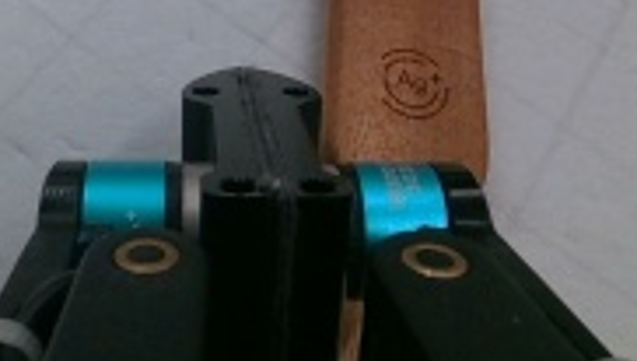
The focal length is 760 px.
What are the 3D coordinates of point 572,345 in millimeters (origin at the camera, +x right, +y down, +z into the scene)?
(18, 12, 63)

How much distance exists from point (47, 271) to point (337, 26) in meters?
0.072

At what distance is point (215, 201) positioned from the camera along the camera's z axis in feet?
0.235

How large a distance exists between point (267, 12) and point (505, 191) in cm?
4.7

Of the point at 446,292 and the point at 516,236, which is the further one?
the point at 516,236

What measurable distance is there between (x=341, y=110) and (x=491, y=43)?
42 millimetres

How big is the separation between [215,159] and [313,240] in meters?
0.013

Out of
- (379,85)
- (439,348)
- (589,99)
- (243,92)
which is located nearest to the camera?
(439,348)

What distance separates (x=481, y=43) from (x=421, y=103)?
0.023 meters

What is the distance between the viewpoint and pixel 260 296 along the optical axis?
7.4 cm

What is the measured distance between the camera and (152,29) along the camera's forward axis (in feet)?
0.389

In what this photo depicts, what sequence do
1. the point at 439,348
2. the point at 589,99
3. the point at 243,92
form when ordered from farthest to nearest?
the point at 589,99 > the point at 243,92 > the point at 439,348

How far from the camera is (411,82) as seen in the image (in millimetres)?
117

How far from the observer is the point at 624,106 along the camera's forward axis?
0.140 meters

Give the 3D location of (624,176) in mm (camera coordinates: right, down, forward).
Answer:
(48, -1, 135)

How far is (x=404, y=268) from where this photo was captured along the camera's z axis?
6.9cm

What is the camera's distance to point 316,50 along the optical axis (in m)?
0.126

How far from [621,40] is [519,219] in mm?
43

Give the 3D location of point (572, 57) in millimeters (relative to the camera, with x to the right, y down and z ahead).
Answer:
(43, -22, 141)

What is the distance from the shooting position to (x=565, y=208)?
5.09 inches

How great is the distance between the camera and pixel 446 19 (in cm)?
12.9

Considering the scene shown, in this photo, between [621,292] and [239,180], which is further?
[621,292]
